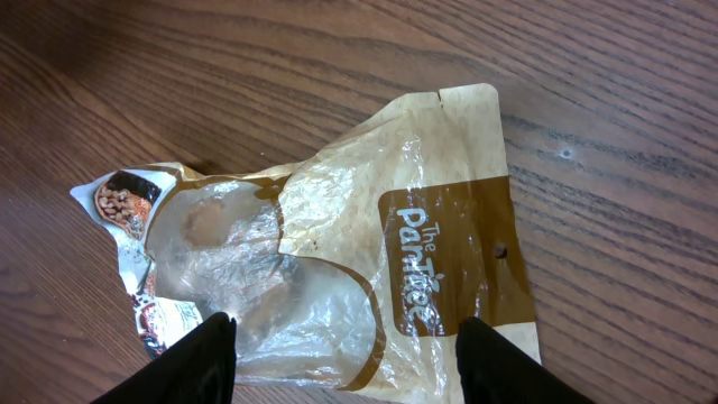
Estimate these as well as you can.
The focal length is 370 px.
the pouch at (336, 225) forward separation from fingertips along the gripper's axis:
7 cm
